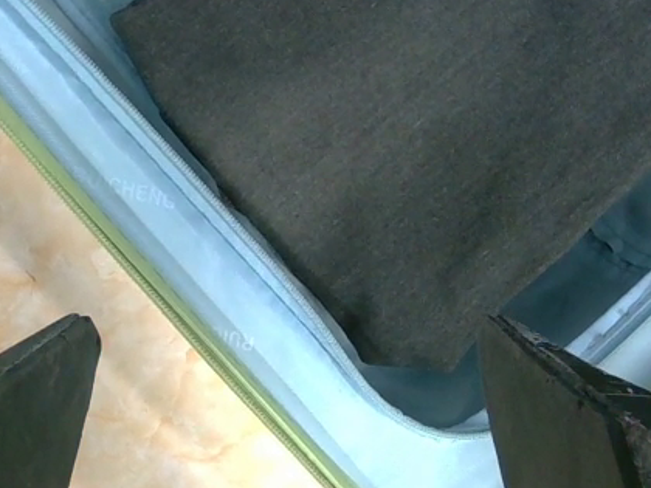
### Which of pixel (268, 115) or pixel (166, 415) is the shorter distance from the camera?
Between pixel (268, 115) and pixel (166, 415), the lens is nearest to pixel (268, 115).

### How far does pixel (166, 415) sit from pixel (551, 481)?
In the real scene, pixel (551, 481) and pixel (166, 415) are separated by 30.3 centimetres, point to point.

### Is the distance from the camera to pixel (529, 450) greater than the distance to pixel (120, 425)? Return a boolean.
False

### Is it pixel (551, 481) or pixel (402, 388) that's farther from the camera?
Looking at pixel (551, 481) and pixel (402, 388), the one further back is pixel (402, 388).

